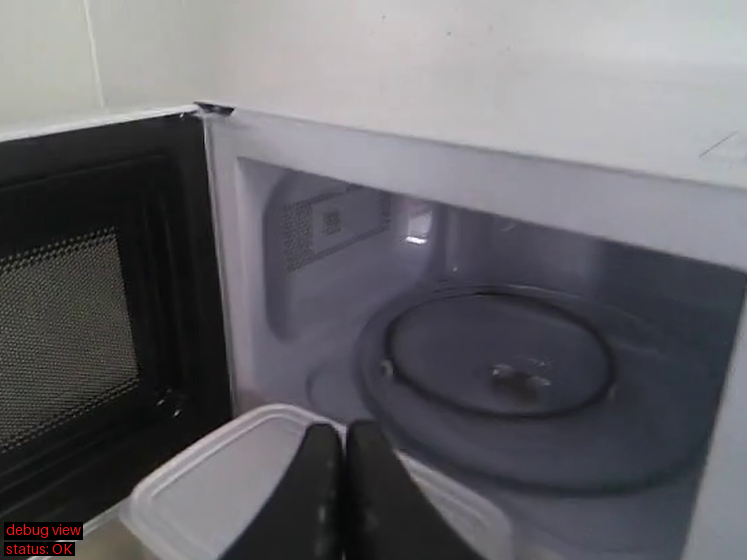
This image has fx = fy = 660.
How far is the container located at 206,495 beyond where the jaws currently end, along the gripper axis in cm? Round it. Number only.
20
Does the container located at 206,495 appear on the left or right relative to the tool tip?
left
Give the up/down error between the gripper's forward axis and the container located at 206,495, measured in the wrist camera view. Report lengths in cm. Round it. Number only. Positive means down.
+16
